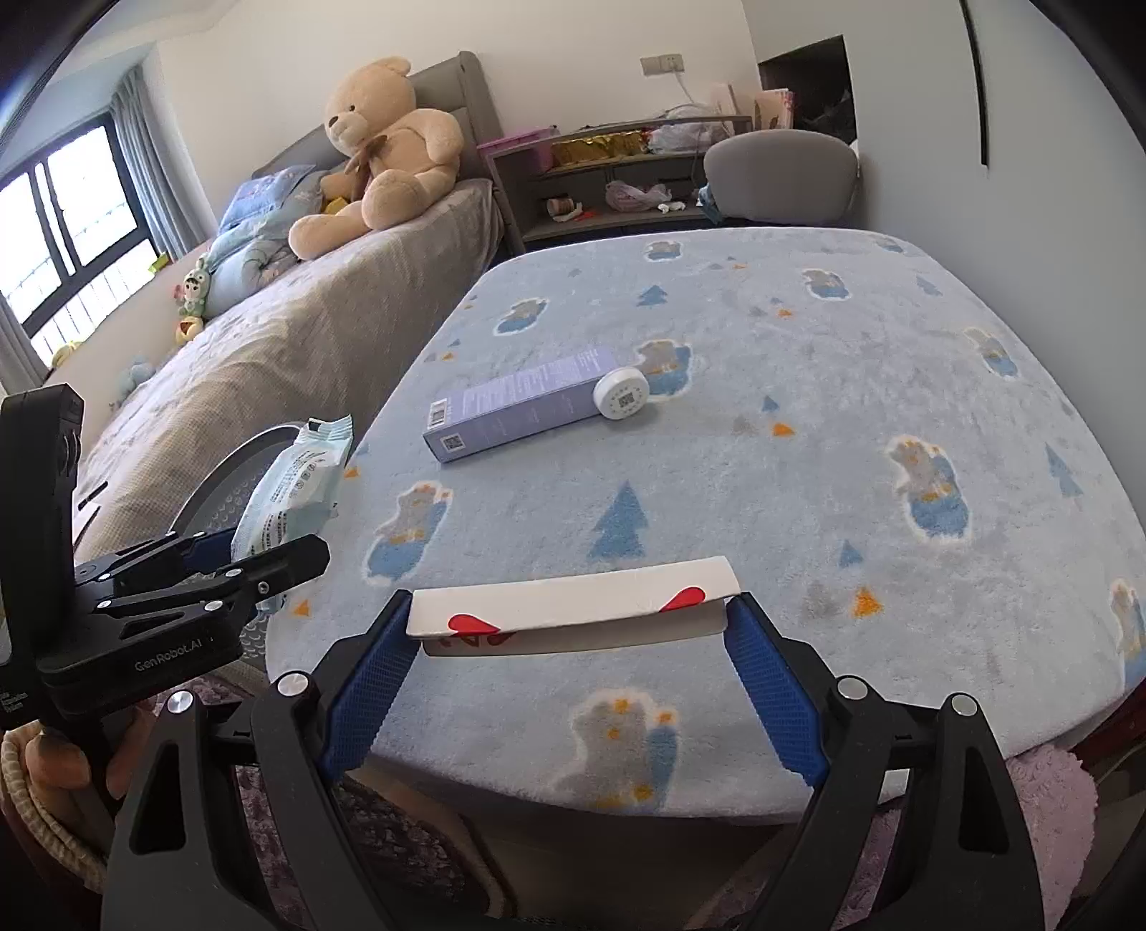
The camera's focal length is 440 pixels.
If the gripper picked up the purple carton at (518, 404), would it bring it closer to the camera or farther from the camera to place it at the large teddy bear? farther
Horizontally in the photo, is the path from the round white lid to the packet to the right or to the left? left
Find the purple carton at (518, 404) in the image. Is the packet to the right or left of it? left
When the round white lid is moved to the large teddy bear, does it go right or left in the photo? left
In the image, is the round white lid down or up with respect to the large teddy bear? down
